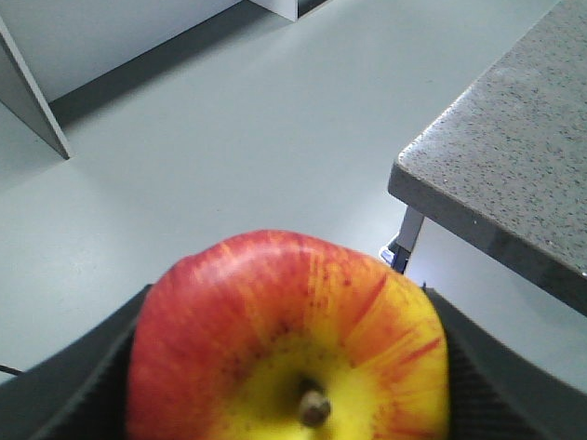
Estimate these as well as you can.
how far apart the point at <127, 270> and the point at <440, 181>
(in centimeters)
110.7 cm or so.

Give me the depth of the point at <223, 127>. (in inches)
I'd say 64.8 in.

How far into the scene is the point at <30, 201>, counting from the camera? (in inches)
I'd estimate 57.1 in.

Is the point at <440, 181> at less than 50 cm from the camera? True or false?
true

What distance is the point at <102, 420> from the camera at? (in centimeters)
About 7.6 cm from the camera.

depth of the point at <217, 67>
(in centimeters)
Approximately 186.3 cm.

